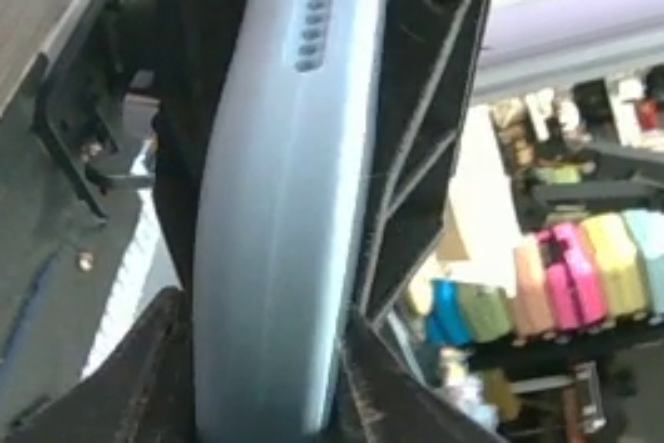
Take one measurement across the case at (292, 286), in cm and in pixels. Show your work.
Real size ≈ 1.5 cm
Edge pixels: (195, 272), (349, 295)
Size in the image = sqrt((349 - 195)^2 + (295 - 272)^2) = 156 px
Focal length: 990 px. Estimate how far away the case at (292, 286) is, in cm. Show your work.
Distance from the camera = focal length * real size / size in the image = 990 * 1.5 / 156 = 9.5 cm
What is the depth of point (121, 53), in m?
0.516
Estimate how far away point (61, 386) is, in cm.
42.9
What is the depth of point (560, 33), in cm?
82.4
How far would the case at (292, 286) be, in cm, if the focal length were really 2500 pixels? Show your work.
Distance from the camera = focal length * real size / size in the image = 2500 * 1.5 / 156 = 24.0 cm
